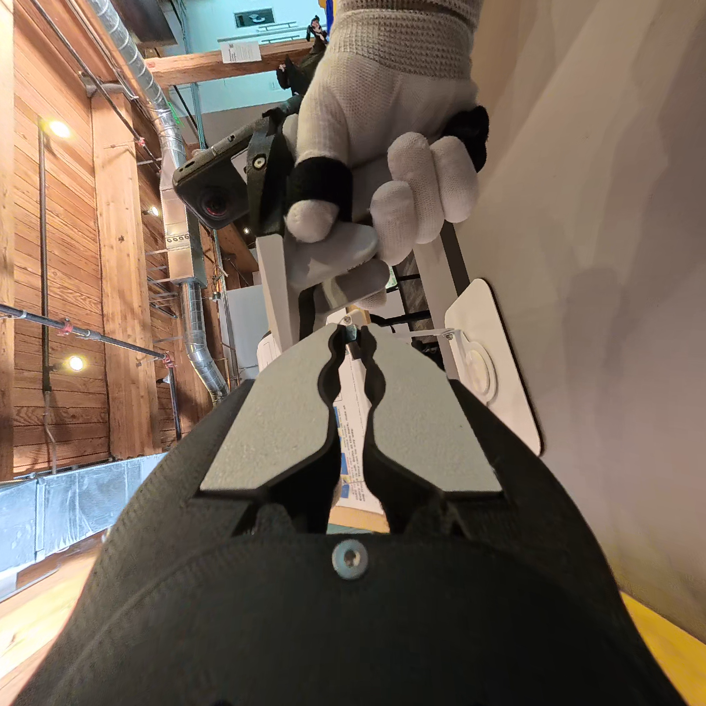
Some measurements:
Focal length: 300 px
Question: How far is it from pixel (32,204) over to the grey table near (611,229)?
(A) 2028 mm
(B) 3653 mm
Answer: B

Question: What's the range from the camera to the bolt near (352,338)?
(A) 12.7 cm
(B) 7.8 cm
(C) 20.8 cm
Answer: A

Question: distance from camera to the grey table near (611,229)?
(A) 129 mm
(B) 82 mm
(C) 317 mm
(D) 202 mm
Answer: D

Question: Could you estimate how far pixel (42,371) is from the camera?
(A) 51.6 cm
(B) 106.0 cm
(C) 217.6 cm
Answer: C

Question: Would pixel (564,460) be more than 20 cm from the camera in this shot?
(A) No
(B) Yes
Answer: B

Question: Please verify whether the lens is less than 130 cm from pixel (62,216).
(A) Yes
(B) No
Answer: B

